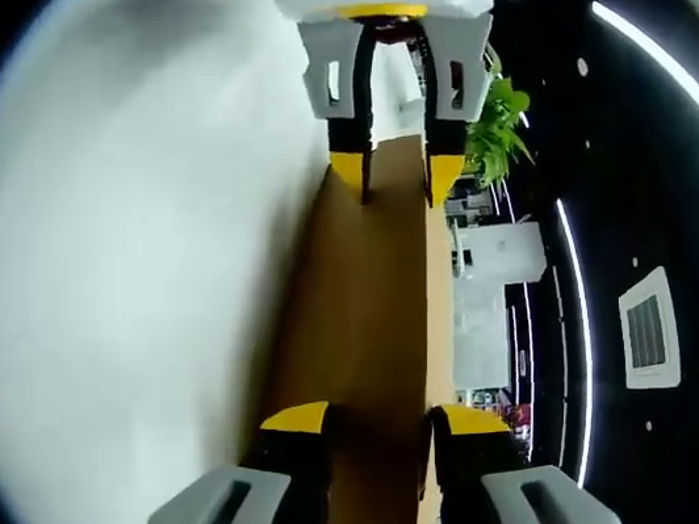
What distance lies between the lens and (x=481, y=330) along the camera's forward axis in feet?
3.208

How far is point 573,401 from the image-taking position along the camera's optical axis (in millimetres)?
2921

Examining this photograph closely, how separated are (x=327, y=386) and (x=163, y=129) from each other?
15.7 centimetres

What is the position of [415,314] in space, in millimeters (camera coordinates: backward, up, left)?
(-121, -24, -30)

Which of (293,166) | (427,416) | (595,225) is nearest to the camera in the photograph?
(427,416)

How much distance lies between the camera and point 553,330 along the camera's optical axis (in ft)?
13.048

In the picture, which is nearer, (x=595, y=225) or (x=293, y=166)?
(x=293, y=166)

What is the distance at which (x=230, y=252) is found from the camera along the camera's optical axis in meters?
0.152

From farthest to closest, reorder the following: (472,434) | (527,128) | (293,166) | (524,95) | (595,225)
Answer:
(527,128), (595,225), (524,95), (293,166), (472,434)

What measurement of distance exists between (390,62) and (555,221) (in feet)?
14.792

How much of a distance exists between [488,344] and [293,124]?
103.9cm

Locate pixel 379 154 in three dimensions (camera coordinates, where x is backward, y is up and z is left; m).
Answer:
(-0.229, 0.095, -0.024)

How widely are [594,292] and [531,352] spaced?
7.136 ft

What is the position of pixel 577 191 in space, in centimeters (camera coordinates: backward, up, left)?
(-275.2, 106.2, -307.7)

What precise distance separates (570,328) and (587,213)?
1936 mm

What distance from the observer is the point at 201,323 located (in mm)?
126

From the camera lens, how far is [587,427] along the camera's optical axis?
2.125m

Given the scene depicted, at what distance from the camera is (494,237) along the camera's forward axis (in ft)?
16.398

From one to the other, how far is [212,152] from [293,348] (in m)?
0.124

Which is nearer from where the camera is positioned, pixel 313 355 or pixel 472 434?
pixel 472 434

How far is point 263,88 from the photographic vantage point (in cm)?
18.4

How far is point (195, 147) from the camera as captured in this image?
0.130 meters
